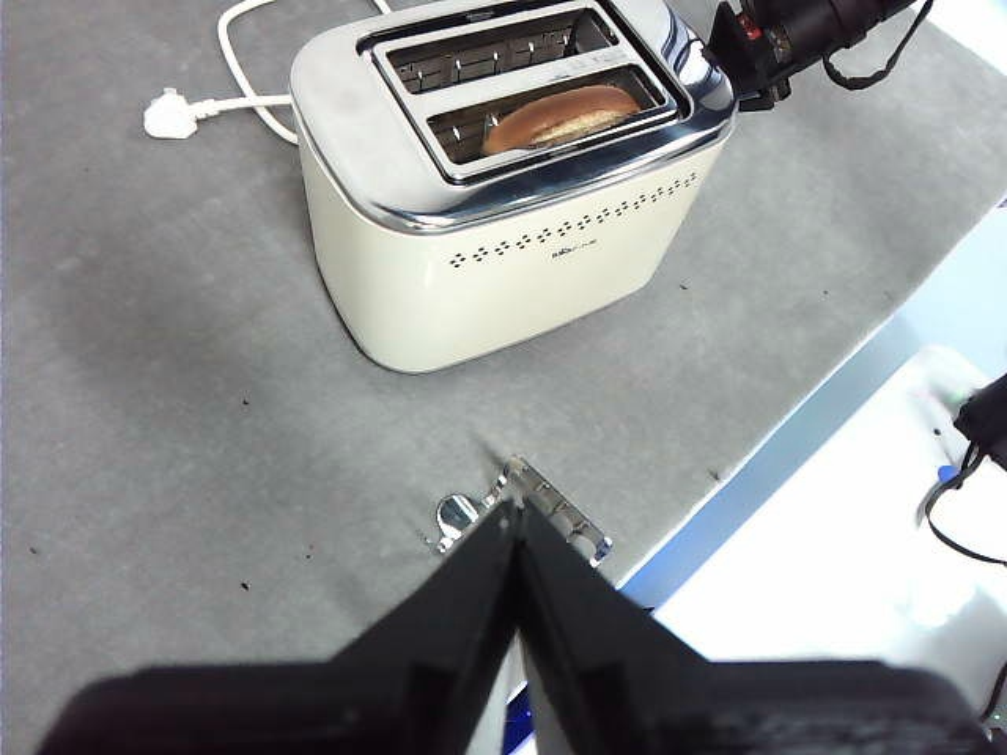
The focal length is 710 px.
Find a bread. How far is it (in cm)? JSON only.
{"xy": [564, 117], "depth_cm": 39.2}
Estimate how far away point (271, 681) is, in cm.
5.6
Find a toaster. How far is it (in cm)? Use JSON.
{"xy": [457, 250], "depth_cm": 37.3}
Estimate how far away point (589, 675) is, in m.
0.068
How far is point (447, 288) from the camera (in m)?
0.402
